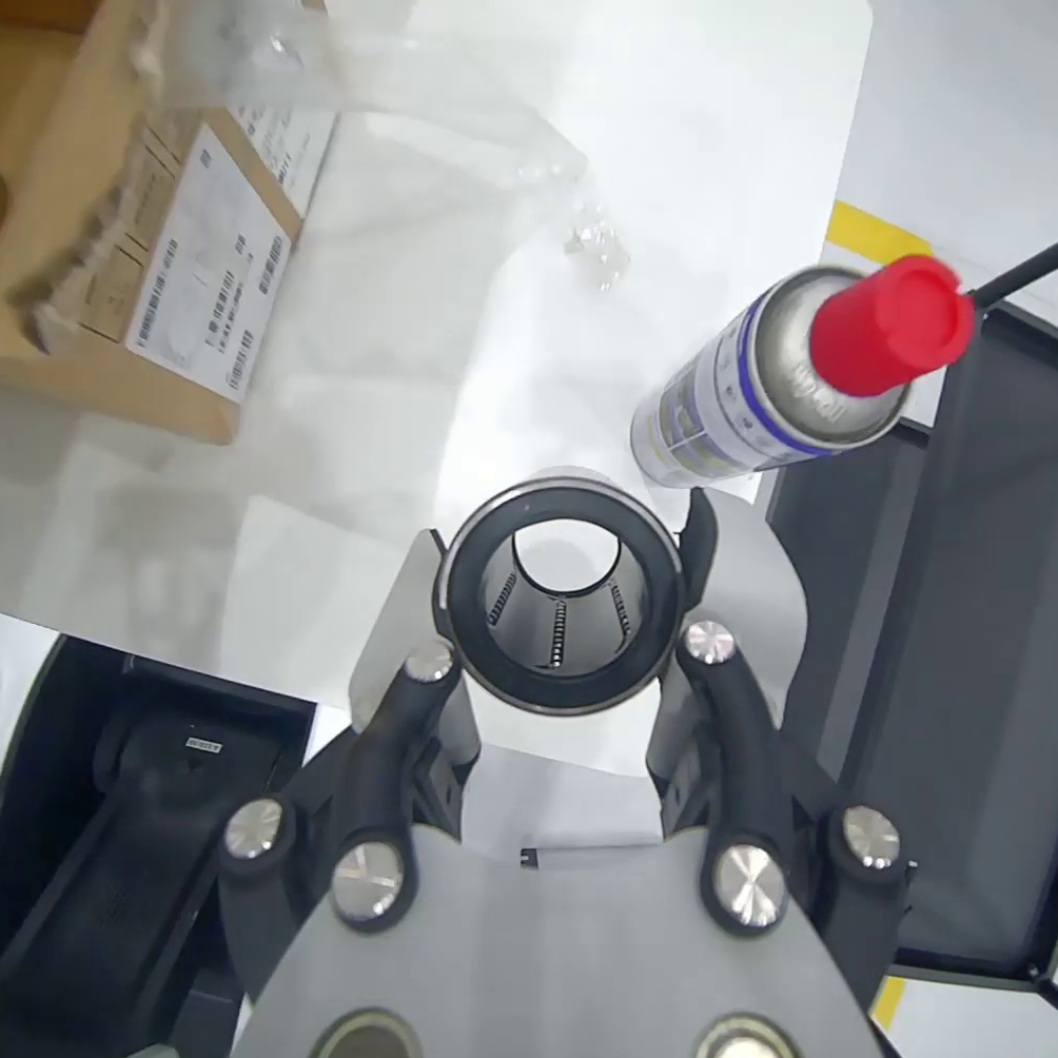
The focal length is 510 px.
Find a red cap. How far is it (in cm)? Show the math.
Pixel: (888, 325)
Edges: (864, 277), (915, 379)
Span in the image = √((915 − 864)² + (379 − 277)²) = 114 px
True span ≈ 3.1 cm
Distance from the camera = focal length × true span ÷ span in the image = 510 × 3.1 ÷ 114 = 13.9 cm
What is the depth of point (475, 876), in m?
0.060
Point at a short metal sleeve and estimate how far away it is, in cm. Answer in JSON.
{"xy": [565, 603], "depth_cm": 13.6}
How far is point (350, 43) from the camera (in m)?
0.296
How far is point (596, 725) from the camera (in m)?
0.325
